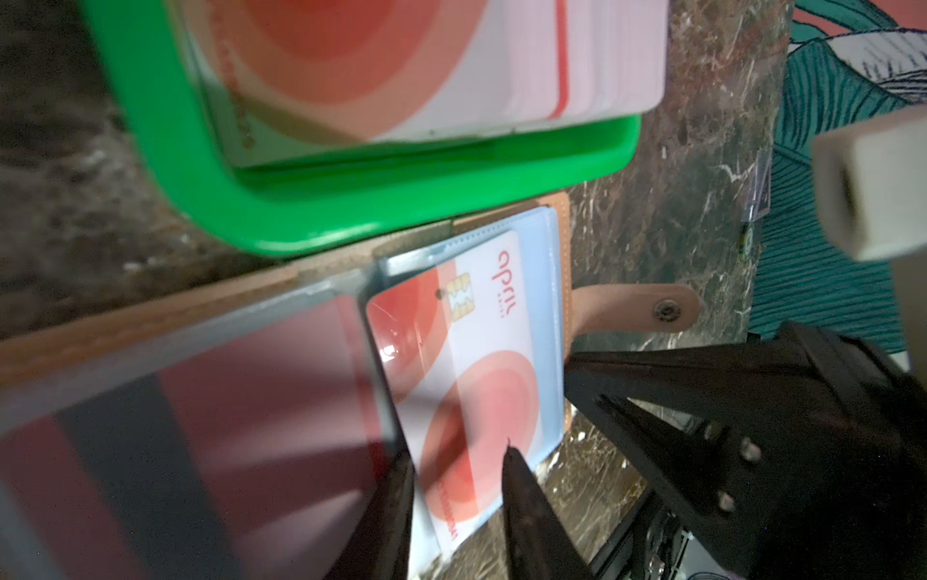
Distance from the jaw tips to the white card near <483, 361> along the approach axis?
1.8 centimetres.

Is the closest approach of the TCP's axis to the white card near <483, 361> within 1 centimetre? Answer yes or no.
No.

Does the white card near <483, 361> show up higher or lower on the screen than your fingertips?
Higher.

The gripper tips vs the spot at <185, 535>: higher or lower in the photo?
Higher.

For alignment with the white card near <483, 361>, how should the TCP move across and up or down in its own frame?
0.9 centimetres right, 2.1 centimetres up.

